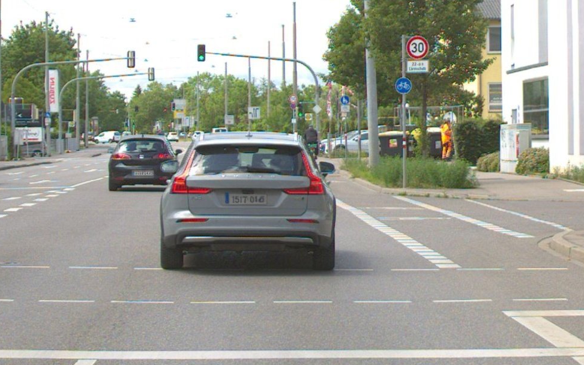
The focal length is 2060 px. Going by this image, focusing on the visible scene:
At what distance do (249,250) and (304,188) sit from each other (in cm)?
82

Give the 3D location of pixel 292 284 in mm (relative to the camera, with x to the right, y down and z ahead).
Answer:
(8, 1030, 20945)

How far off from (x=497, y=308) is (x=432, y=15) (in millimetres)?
38828

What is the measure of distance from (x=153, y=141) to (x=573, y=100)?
15.6 metres

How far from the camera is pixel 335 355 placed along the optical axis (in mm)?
14390

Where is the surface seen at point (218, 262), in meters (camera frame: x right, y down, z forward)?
(-0.76, 0.82, 21.35)

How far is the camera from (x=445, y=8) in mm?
57275

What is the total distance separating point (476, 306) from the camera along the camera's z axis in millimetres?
18239

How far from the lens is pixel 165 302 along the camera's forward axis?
61.3ft

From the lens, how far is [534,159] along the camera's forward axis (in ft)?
219

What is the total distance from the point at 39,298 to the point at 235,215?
8.30 feet

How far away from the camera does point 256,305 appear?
1857 centimetres

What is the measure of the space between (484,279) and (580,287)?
4.60ft

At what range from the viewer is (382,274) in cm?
2223

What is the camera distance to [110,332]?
15909 mm

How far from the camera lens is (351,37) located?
77.2 meters

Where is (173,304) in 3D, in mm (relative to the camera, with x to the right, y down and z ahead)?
(-1066, 1092, 18547)
